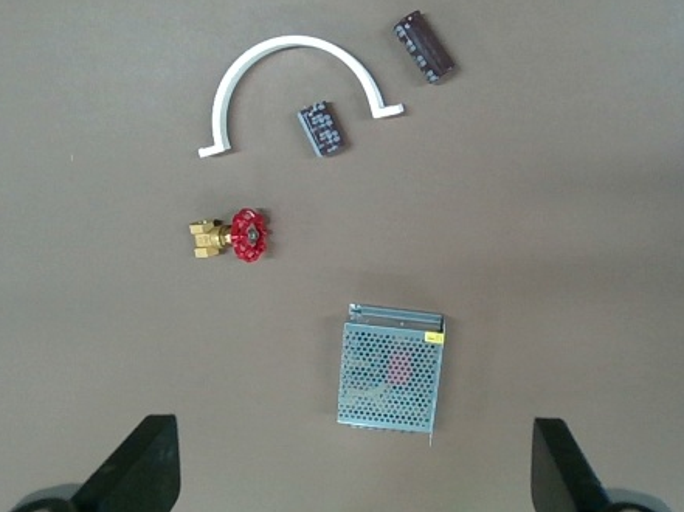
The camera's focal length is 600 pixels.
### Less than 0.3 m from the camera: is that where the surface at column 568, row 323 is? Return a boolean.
False

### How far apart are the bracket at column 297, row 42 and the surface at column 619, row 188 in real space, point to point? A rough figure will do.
About 0.34 m.

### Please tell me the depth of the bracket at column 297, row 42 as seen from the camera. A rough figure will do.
About 0.55 m.

